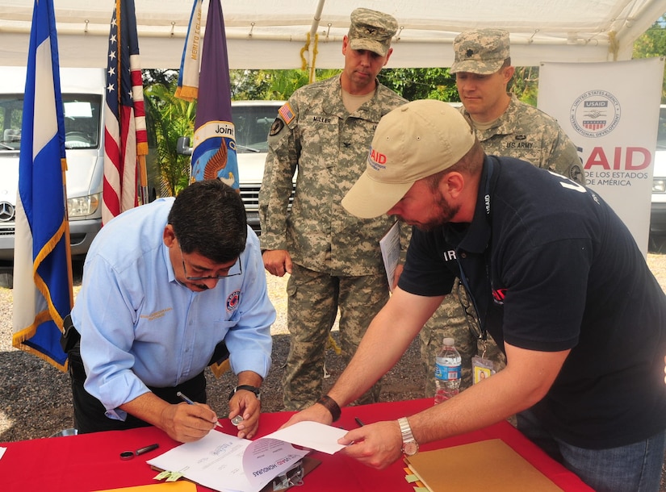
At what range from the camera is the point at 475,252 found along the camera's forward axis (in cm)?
142

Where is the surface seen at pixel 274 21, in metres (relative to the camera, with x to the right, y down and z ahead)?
(-0.37, -1.40, 3.83)

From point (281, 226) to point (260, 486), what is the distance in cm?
171

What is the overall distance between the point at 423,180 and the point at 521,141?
1558mm

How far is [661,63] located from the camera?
164 inches

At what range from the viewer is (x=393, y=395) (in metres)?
3.88

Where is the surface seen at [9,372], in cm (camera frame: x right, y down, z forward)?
(-223, 87, 425)

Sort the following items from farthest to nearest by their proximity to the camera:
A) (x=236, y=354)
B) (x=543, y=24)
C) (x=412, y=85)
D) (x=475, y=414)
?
1. (x=412, y=85)
2. (x=543, y=24)
3. (x=236, y=354)
4. (x=475, y=414)

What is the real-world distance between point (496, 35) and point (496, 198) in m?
1.66

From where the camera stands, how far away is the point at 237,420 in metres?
1.68

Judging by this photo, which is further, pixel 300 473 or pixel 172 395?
pixel 172 395

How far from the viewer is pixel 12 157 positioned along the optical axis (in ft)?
20.0

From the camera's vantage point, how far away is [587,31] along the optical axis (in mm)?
4145

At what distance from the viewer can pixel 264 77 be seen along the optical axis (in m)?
16.0

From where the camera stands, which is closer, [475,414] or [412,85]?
[475,414]

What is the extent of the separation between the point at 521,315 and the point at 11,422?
3264mm

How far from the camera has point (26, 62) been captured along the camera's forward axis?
3.57 m

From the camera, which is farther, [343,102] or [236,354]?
[343,102]

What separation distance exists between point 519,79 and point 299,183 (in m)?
16.1

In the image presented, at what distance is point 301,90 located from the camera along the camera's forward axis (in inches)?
117

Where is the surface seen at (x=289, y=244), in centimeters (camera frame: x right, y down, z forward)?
(-22, -1, 305)

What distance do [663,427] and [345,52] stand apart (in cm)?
211

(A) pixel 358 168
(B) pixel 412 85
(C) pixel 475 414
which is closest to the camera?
(C) pixel 475 414
